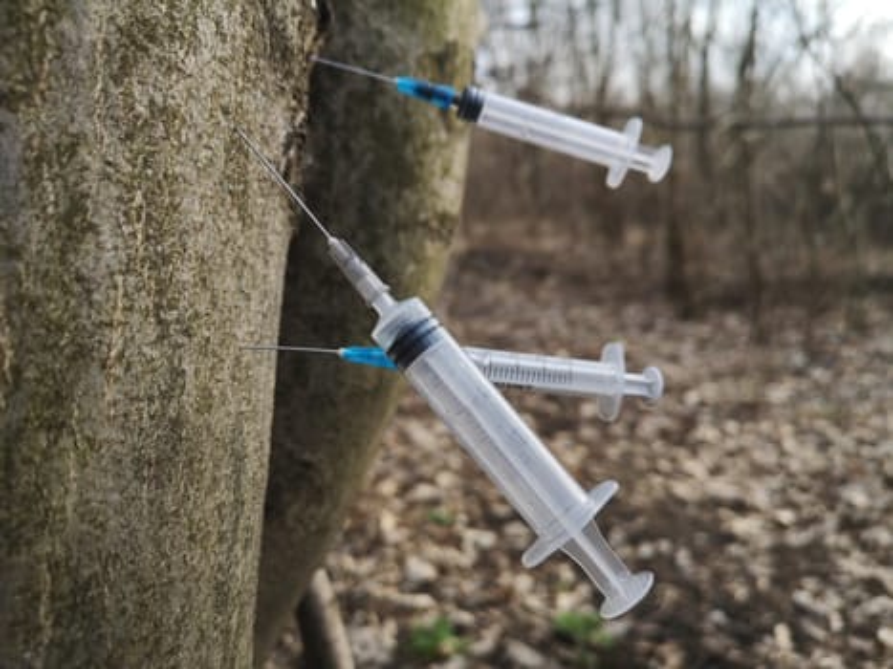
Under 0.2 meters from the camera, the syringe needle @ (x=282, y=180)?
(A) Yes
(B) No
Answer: B
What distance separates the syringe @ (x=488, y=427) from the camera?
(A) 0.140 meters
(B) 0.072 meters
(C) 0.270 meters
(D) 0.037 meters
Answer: C
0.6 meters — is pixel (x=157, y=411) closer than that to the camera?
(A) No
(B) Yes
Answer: B
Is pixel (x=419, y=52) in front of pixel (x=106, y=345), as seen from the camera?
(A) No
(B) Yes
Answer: A
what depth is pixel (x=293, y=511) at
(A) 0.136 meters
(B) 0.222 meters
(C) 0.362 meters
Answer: C
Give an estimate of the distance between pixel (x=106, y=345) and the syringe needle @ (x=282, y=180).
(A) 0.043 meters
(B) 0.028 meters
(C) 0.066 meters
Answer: C
